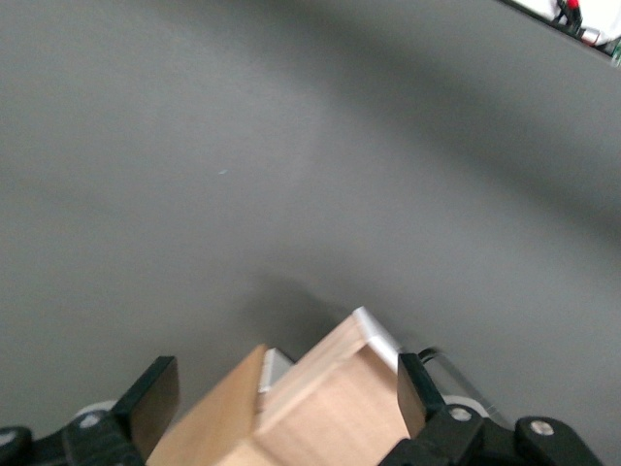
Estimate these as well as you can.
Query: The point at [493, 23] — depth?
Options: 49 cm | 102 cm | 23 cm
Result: 49 cm
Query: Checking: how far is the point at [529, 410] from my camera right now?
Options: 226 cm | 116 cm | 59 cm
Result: 59 cm
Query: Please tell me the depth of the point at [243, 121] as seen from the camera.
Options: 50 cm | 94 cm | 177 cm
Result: 50 cm
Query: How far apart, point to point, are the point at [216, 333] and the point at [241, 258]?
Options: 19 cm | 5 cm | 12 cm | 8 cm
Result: 12 cm
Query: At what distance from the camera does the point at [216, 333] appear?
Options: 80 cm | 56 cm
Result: 56 cm
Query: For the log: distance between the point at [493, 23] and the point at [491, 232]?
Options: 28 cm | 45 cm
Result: 28 cm
